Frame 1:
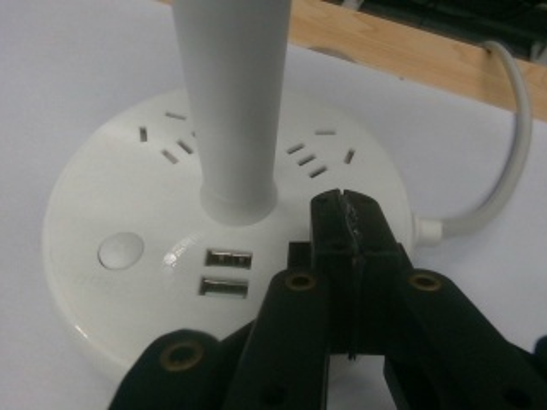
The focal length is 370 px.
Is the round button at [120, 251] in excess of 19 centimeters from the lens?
nope
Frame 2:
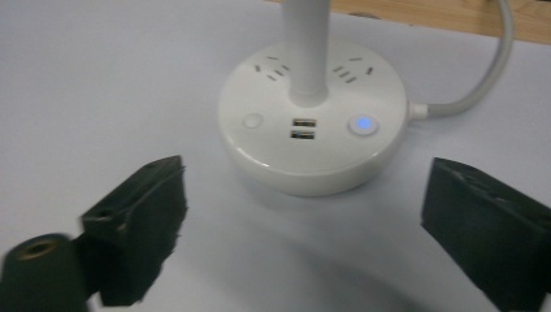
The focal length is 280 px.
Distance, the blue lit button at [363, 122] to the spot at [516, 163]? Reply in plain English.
The segment joining the blue lit button at [363, 122] and the spot at [516, 163] has a length of 9.8 centimeters.
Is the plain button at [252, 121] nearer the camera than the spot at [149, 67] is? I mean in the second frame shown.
yep
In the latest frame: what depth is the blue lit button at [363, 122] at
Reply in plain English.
The camera sees the blue lit button at [363, 122] at a depth of 15.9 centimeters.
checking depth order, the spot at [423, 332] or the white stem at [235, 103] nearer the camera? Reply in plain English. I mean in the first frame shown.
Between the white stem at [235, 103] and the spot at [423, 332], the nearer to the camera turns out to be the spot at [423, 332].
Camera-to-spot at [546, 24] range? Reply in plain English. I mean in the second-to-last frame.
The spot at [546, 24] is at a depth of 168.0 centimeters.
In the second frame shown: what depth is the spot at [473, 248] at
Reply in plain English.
Seen from the camera, the spot at [473, 248] lies at a depth of 7.2 centimeters.
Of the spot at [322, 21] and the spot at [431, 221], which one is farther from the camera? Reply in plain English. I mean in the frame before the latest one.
Between the spot at [431, 221] and the spot at [322, 21], the one lying at greater depth is the spot at [322, 21].
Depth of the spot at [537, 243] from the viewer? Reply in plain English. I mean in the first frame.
Along the camera's viewing axis, the spot at [537, 243] is 15.3 centimeters out.
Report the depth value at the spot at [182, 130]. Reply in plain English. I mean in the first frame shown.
Along the camera's viewing axis, the spot at [182, 130] is 13.6 centimeters out.
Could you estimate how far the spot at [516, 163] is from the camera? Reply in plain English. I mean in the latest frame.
The spot at [516, 163] is at a depth of 16.8 centimeters.
